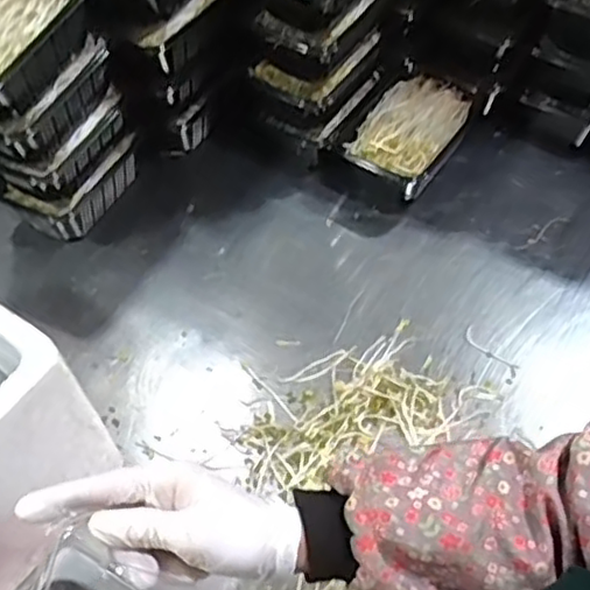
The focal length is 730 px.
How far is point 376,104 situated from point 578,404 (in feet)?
1.423

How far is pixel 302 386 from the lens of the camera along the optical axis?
0.770 metres

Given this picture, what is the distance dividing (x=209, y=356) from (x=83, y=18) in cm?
37.1

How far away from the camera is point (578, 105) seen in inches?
35.65

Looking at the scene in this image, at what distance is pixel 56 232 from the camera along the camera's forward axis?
2.985ft

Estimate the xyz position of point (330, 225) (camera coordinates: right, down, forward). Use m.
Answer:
(0.043, -0.080, 0.921)

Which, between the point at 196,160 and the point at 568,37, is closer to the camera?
the point at 568,37

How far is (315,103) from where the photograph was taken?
2.900 feet

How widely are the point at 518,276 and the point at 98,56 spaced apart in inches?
20.63

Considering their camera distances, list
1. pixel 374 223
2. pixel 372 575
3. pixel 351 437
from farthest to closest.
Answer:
pixel 374 223, pixel 351 437, pixel 372 575

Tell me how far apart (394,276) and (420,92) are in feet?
0.807

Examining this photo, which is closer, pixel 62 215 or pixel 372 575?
pixel 372 575

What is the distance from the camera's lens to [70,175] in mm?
851

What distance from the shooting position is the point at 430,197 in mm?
936

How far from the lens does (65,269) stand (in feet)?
2.914

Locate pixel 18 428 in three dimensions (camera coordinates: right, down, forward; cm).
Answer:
(-21.3, 10.5, 55.3)

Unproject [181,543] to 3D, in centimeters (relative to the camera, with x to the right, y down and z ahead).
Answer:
(-6.3, 13.9, 39.2)

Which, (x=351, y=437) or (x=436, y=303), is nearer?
(x=351, y=437)

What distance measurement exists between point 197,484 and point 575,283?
57.8 cm

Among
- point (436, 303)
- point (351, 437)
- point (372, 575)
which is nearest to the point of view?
point (372, 575)

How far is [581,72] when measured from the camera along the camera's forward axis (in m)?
0.878

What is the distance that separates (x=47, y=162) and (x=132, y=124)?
0.136 metres

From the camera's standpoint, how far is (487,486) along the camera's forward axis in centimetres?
42.9
